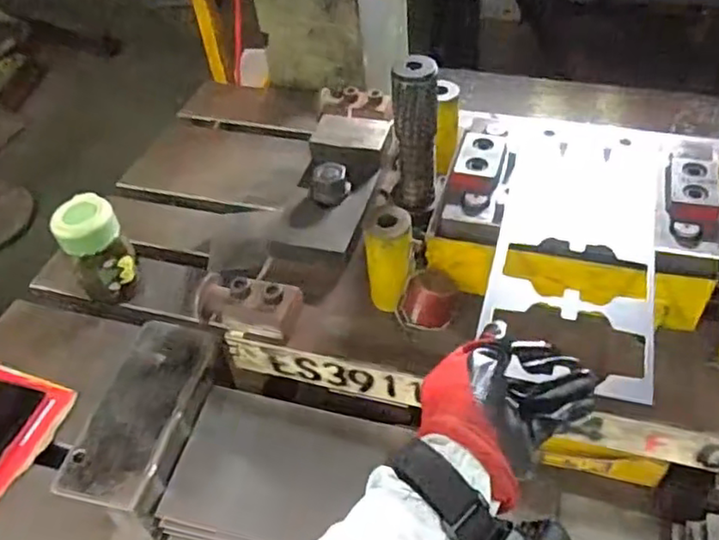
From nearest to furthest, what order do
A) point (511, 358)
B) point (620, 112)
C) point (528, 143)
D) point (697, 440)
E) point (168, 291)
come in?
1. point (511, 358)
2. point (697, 440)
3. point (528, 143)
4. point (168, 291)
5. point (620, 112)

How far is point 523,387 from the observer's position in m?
0.440

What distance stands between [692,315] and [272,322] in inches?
13.89

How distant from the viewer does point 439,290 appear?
558 mm

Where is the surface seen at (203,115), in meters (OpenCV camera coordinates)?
(-0.256, -0.255, 1.098)

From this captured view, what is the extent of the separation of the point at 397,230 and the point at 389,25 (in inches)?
30.75

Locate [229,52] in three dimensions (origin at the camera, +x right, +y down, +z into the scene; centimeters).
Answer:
(-25.5, -43.2, 131.3)

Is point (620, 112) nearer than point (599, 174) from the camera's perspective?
No

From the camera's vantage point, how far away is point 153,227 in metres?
0.907

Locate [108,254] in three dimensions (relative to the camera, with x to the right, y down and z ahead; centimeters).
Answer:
(-28.6, -1.8, 77.0)

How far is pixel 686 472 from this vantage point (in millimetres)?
605

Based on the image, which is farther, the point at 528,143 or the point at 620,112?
the point at 620,112

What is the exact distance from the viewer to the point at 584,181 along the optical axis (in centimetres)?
57.8

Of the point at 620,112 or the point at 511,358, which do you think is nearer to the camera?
the point at 511,358

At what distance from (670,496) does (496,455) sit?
1.154ft

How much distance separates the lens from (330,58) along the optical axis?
1.052 meters

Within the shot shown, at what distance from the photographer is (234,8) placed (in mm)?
1263

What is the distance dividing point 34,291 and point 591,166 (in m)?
0.669

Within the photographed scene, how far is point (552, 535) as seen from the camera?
348 millimetres

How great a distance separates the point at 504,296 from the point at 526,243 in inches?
2.42

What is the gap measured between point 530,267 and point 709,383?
0.173 meters

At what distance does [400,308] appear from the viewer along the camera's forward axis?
58.7 cm

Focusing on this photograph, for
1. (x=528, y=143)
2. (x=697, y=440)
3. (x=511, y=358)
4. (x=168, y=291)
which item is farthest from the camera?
(x=168, y=291)
